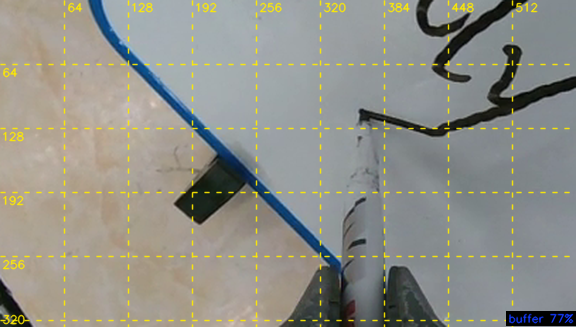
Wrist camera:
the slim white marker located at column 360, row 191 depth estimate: 0.156 m.
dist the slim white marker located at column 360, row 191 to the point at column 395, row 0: 0.048 m.
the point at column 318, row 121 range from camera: 0.193 m.
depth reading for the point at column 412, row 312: 0.102 m.
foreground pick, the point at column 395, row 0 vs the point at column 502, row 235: The point at column 395, row 0.
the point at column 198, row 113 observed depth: 0.227 m.
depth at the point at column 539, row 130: 0.147 m.
